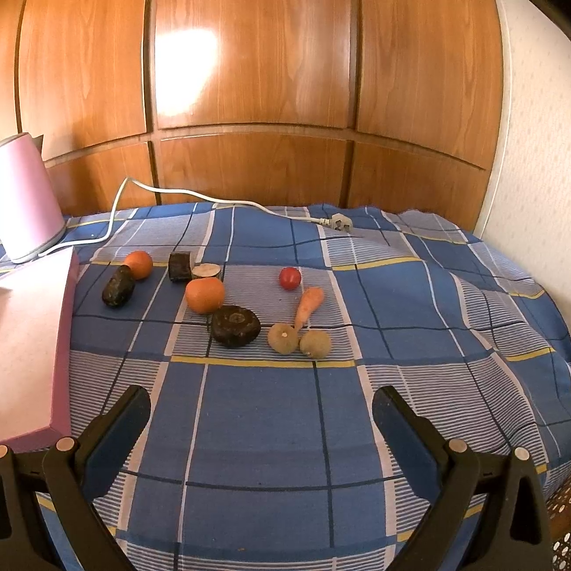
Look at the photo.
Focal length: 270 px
### Is the dark round fruit seen at (234, 325) narrow enough to fit between fingers with a 10 cm opening?
yes

### Toward which side of the image, left or right, must the dark avocado seen at (117, 287) move to be horizontally centred?
right

### Horizontal direction for moving the small carrot seen at (309, 302) to the dark avocado seen at (117, 287)? (left/right)
left

### in this photo, which way does the dark avocado seen at (117, 287) have to slide to end up at the cherry tomato seen at (289, 278): right or left?
right

